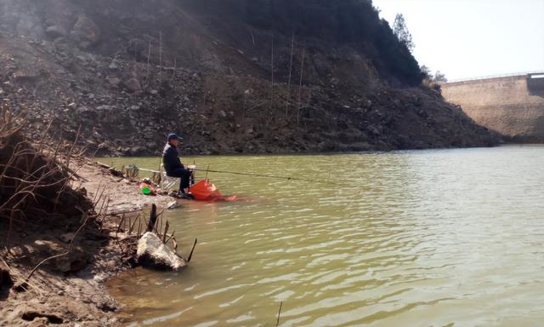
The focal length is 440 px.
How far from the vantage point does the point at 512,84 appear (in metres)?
66.9

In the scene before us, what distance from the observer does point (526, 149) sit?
4069 centimetres

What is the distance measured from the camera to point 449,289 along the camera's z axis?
469 centimetres

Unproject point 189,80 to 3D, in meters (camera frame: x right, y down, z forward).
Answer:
(-5.97, -6.03, 32.28)

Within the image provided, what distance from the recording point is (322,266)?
5422 mm

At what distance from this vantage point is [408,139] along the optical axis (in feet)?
127

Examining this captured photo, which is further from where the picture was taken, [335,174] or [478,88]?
[478,88]

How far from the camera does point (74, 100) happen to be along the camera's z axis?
1008 inches

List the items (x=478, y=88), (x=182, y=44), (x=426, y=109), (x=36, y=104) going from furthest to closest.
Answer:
1. (x=478, y=88)
2. (x=426, y=109)
3. (x=182, y=44)
4. (x=36, y=104)

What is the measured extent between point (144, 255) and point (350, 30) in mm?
51260

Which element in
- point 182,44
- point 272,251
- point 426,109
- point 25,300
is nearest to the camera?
point 25,300

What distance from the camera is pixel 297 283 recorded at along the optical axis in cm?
484

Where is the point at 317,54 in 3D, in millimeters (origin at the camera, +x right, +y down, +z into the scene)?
(4596, -10953, 44844)

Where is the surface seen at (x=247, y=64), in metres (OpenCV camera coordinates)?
(-2.13, -8.70, 39.00)

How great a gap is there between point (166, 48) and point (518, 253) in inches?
1310

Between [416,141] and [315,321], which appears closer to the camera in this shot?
[315,321]

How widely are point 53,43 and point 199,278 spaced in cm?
2856

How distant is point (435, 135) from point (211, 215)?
1453 inches

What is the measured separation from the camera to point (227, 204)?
9.97 meters

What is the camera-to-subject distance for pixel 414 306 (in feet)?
13.9

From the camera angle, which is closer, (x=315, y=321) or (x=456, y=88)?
(x=315, y=321)

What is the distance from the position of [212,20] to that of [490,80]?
47642 millimetres

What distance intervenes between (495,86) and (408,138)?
3776 centimetres
